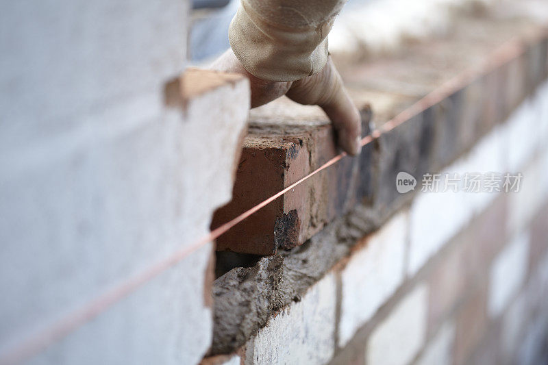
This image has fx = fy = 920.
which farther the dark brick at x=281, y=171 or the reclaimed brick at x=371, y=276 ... the reclaimed brick
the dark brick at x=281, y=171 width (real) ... 9.3 centimeters
